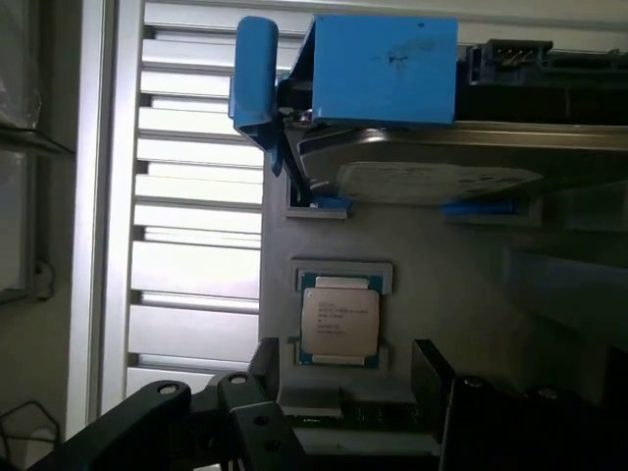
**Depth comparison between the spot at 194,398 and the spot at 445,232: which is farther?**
spot at 445,232

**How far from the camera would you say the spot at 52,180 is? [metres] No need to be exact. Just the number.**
1.06

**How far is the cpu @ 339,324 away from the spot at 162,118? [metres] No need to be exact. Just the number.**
0.16

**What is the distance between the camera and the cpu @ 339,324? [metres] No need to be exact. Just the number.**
0.21

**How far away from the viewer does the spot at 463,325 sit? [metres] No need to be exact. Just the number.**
0.23

